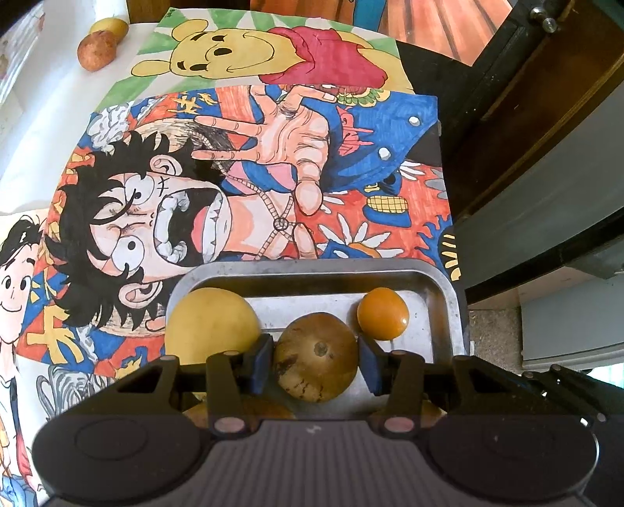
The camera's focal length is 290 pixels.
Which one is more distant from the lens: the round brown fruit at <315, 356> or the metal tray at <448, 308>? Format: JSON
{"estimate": "metal tray"}
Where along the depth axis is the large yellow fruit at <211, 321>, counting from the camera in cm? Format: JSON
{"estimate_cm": 13.7}
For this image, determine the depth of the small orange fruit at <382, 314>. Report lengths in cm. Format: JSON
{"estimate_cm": 17.3}
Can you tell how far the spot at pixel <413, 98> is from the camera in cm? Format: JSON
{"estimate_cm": 23.5}
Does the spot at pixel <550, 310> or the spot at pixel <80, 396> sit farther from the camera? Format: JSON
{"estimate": "spot at pixel <550, 310>"}
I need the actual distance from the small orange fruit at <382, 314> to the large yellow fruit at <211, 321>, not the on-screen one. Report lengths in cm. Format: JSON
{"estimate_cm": 10.0}
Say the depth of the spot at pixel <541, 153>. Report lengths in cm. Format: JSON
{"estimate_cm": 50.4}
